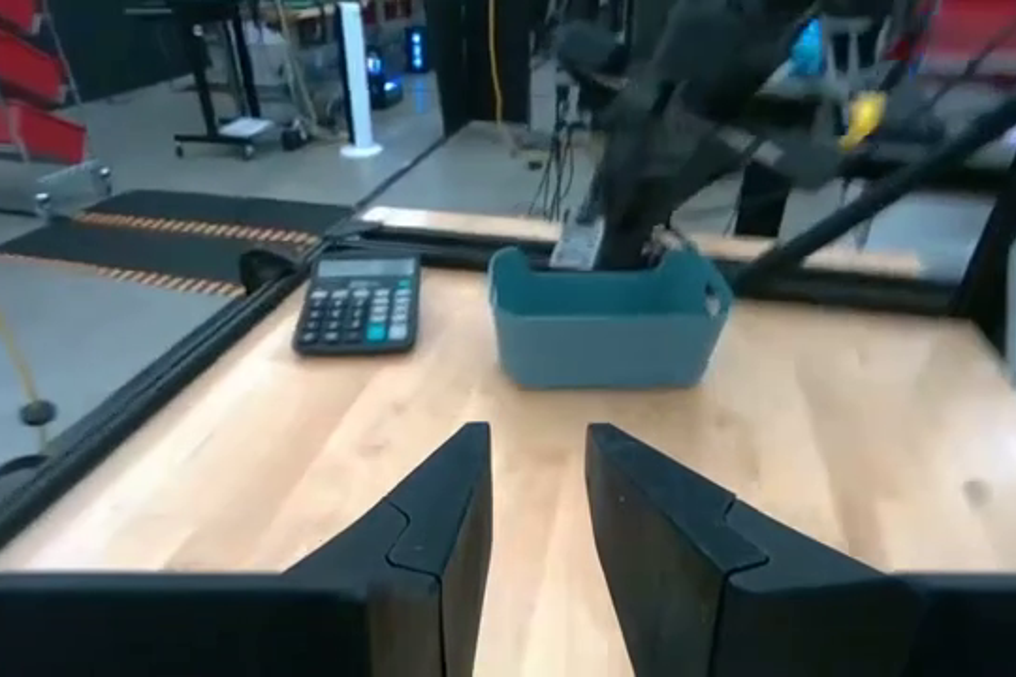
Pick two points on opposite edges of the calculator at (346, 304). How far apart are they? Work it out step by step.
True size ≈ 11.7 cm
Opposite edges: (303, 304), (416, 304)
Size in pixels = 416 - 303 = 113 px
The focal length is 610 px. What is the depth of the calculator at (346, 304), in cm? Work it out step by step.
Depth = focal length · true size / size in pixels = 610 · 11.7 / 113 = 63.2 cm
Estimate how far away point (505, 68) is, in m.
4.580
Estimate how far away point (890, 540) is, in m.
0.396
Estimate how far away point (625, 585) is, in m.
0.092
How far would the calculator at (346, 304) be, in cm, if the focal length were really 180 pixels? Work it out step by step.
Depth = focal length · true size / size in pixels = 180 · 11.7 / 113 = 18.6 cm
